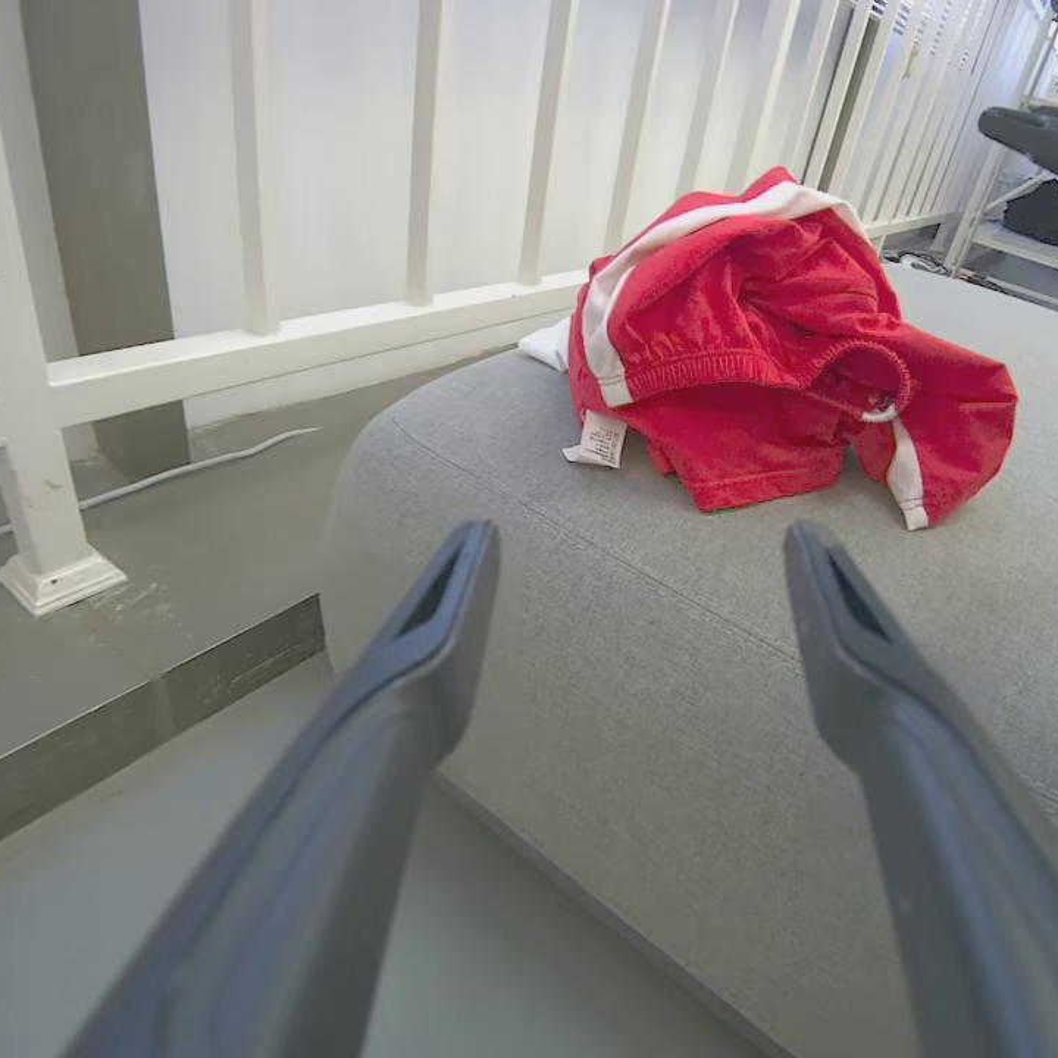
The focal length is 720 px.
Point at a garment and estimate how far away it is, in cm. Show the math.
Location: (751, 357)
Endpoints: (572, 325), (993, 360)
Apparent span = √((993 − 572)² + (360 − 325)²) = 422 px
Physical span ≈ 22.7 cm
Distance from the camera = focal length × physical span ÷ apparent span = 720 × 22.7 ÷ 422 = 38.7 cm
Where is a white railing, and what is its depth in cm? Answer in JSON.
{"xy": [888, 112], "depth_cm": 185.4}
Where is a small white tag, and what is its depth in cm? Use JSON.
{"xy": [600, 443], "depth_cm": 40.7}
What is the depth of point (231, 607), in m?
0.616
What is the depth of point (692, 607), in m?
0.359
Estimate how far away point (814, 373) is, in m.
0.373
